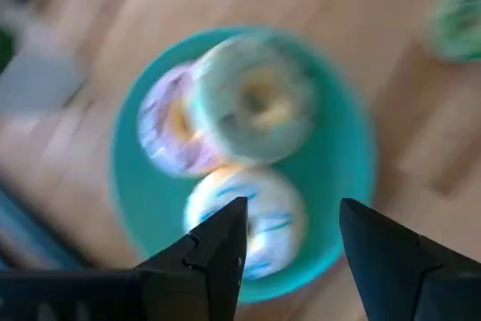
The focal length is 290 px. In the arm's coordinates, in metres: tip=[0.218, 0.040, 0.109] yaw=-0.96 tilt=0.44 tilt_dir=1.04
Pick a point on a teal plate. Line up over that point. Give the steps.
Teal plate: pixel (329, 169)
Spot straight below the gripper: (314, 196)
Offset right in the picture: about 0.012 m
Offset up in the picture: about 0.020 m
Picture right, in the arm's axes = (cos(yaw), sin(yaw)) = (cos(-0.96), sin(-0.96)) = (0.574, -0.819)
Picture up, in the arm's axes = (-sin(yaw), cos(yaw)) = (0.819, 0.574)
Move = offset right * picture right + offset up * picture up = 0.012 * (0.574, -0.819) + 0.020 * (0.819, 0.574) = (0.023, 0.002) m
Goal = tip + move = (0.218, 0.040) + (0.023, 0.002) = (0.241, 0.042) m
Length of the move = sqrt(0.023^2 + 0.002^2) = 0.023 m
Lined up to begin with (within 0.02 m)? 0.023 >= 0.02, so no
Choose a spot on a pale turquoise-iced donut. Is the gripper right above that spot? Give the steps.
Pale turquoise-iced donut: pixel (251, 94)
Spot straight below the gripper: (314, 196)
Offset right in the picture: about -0.036 m
Offset up in the picture: about 0.067 m
Picture right, in the arm's axes = (cos(yaw), sin(yaw)) = (cos(-0.96), sin(-0.96)) = (0.574, -0.819)
Picture up, in the arm's axes = (-sin(yaw), cos(yaw)) = (0.819, 0.574)
Move = offset right * picture right + offset up * picture up = -0.036 * (0.574, -0.819) + 0.067 * (0.819, 0.574) = (0.034, 0.068) m
Goal = tip + move = (0.218, 0.040) + (0.034, 0.068) = (0.252, 0.108) m
Length of the move = sqrt(0.034^2 + 0.068^2) = 0.076 m
Lined up (within 0.02 m)? 0.076 >= 0.02, so no
